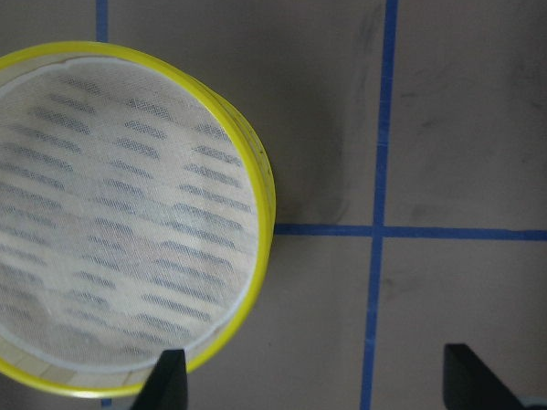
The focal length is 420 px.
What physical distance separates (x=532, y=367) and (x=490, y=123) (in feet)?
0.755

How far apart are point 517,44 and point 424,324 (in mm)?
257

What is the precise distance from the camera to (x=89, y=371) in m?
0.282

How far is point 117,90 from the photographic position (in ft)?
0.881

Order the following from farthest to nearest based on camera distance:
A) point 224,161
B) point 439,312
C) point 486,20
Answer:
point 439,312
point 486,20
point 224,161

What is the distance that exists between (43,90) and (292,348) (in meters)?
0.289

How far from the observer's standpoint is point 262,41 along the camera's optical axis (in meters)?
0.352

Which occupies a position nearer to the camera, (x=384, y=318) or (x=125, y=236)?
(x=125, y=236)

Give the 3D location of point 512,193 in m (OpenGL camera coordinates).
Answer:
(0.210, 0.010, -0.365)

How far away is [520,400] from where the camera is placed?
0.393 metres

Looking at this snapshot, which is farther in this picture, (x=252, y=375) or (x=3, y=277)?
(x=252, y=375)

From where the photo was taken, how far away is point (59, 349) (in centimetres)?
28.7

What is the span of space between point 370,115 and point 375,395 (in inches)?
10.17

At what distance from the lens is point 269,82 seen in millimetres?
357

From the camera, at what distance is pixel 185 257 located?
0.289 meters

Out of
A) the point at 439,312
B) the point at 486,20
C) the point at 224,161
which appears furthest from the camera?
the point at 439,312

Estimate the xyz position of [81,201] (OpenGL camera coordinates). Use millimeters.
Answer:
(-128, 2, -285)

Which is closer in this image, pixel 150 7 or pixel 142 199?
pixel 142 199

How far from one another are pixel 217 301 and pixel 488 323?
0.255 m

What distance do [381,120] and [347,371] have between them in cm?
23.1

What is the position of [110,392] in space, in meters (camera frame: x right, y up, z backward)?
(-0.099, -0.114, -0.260)

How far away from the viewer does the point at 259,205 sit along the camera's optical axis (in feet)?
0.811

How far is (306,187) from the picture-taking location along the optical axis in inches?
14.52
